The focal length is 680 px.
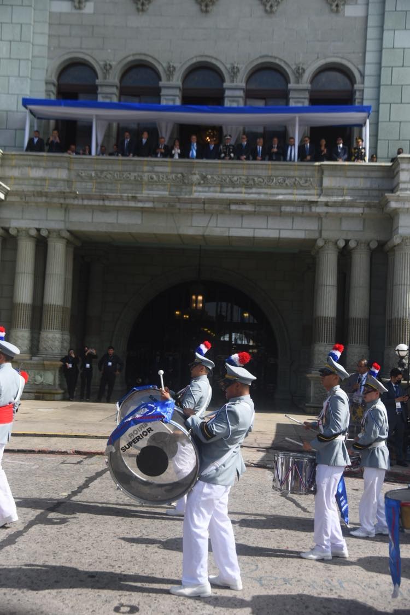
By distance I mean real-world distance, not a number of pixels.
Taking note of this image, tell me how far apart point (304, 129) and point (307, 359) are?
8551 mm

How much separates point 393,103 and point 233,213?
6.90m

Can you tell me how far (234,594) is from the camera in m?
5.73

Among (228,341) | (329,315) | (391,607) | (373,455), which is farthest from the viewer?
(228,341)

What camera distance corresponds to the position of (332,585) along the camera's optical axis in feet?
19.9

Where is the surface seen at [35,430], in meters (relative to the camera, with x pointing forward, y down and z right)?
(14.66, 2.67, -3.67)

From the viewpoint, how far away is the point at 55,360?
22.0 m

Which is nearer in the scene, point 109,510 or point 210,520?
point 210,520

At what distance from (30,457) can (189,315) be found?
16.5 metres

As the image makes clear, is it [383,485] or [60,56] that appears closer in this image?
[383,485]

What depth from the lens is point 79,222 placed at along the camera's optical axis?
22141mm

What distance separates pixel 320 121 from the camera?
2270 centimetres

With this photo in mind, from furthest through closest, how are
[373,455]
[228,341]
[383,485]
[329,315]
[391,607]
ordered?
[228,341]
[329,315]
[383,485]
[373,455]
[391,607]

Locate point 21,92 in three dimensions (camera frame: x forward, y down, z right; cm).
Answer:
(2392, -762, -651)

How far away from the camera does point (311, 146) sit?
72.9ft

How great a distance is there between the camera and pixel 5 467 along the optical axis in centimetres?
1082

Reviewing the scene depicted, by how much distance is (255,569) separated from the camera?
639cm

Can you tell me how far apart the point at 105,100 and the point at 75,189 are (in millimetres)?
4495

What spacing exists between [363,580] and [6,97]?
21.9 meters

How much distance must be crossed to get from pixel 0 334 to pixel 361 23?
63.8 feet

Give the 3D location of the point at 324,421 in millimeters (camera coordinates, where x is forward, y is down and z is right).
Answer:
(7309, 1235, 1298)

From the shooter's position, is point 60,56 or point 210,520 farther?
point 60,56

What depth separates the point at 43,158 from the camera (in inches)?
869
